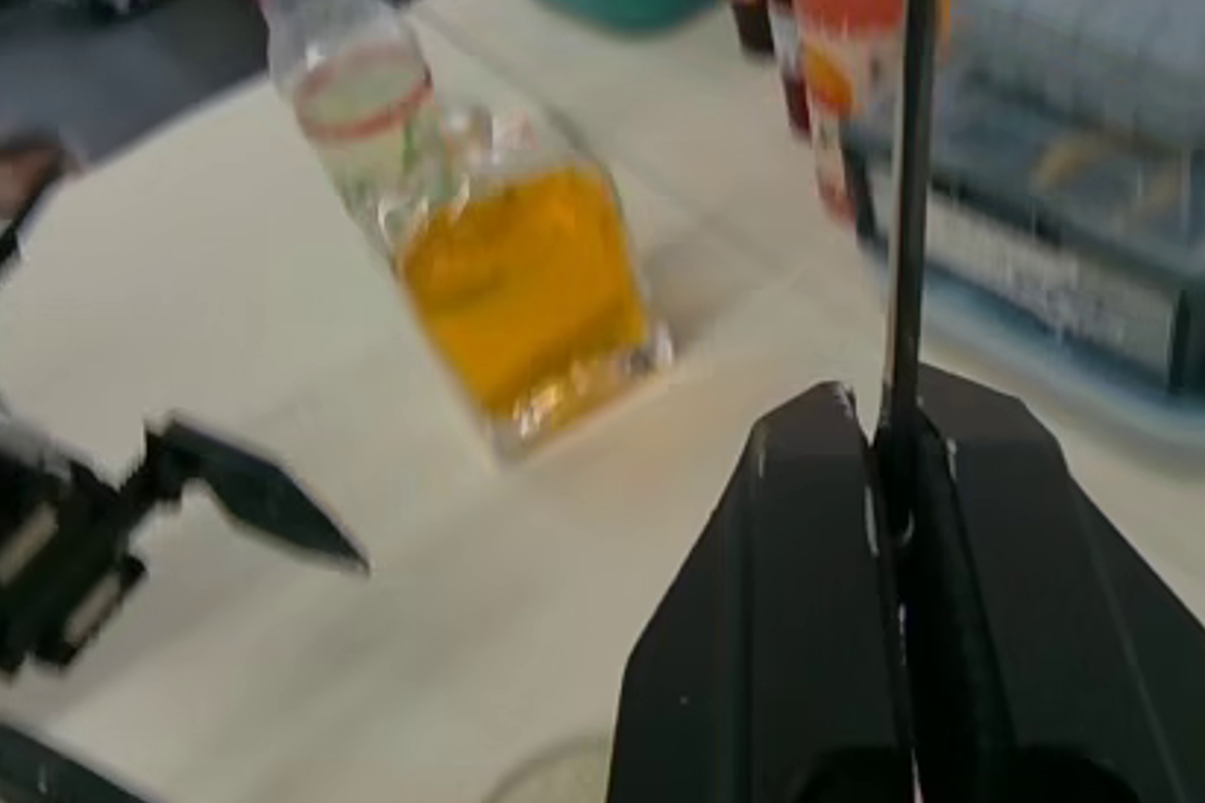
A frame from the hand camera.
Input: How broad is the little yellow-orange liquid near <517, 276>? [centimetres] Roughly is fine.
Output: 8
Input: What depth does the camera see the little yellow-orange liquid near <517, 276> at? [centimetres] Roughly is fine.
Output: 43
